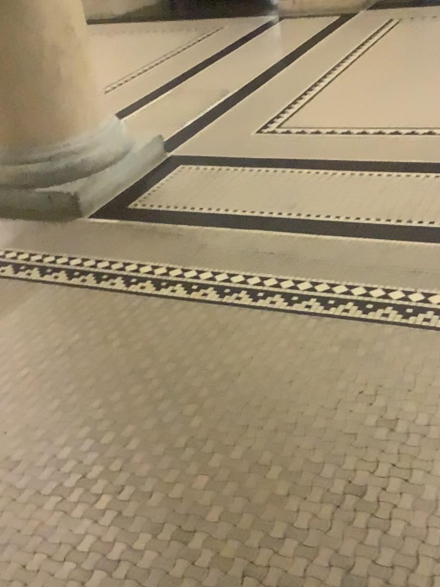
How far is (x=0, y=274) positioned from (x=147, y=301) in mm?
671

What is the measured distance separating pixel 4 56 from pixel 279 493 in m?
2.32

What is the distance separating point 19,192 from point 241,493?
7.02ft

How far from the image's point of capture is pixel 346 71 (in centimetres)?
466

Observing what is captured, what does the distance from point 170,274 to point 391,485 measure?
1281mm

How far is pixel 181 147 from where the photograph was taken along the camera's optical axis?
153 inches

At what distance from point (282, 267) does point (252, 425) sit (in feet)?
2.75

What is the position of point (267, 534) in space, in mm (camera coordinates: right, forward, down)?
(102, 1710, 511)

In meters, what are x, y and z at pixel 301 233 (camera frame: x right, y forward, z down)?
(0.30, 2.94, -0.22)

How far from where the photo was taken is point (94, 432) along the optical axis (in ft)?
6.90

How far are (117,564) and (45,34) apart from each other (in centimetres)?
230

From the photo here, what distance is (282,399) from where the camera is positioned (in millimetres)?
2100

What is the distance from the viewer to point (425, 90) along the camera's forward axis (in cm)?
414

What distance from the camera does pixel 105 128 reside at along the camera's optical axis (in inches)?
144

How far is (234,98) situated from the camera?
449 centimetres

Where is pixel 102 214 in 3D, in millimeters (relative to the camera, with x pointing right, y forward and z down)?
(-492, 3389, -331)

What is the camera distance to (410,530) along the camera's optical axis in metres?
1.65

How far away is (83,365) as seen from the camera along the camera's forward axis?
2.39 meters
